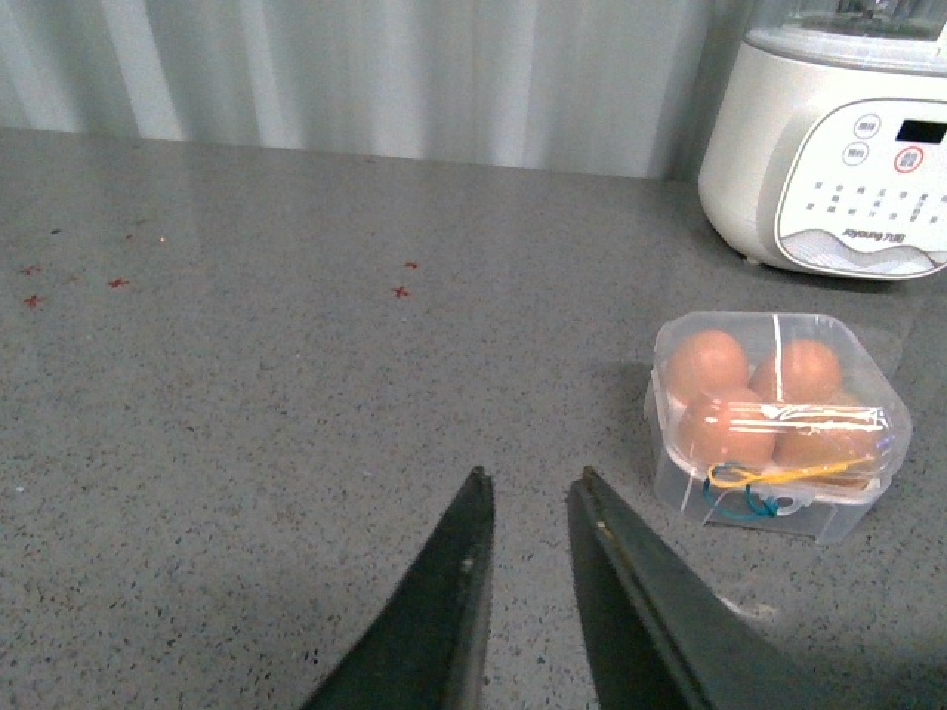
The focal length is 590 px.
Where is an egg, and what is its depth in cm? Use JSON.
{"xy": [708, 363], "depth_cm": 29.1}
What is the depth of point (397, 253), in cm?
50.3
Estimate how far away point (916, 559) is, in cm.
27.2
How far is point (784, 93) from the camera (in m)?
0.445
